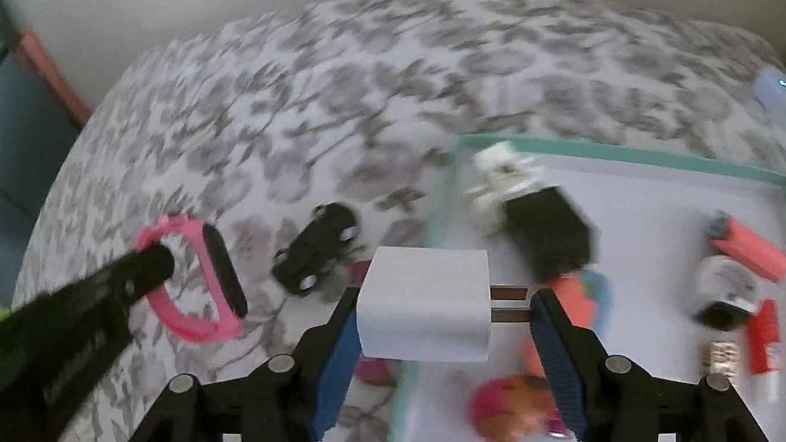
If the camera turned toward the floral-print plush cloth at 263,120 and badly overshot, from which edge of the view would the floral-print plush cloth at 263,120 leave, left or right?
right
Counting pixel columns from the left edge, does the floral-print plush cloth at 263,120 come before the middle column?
yes
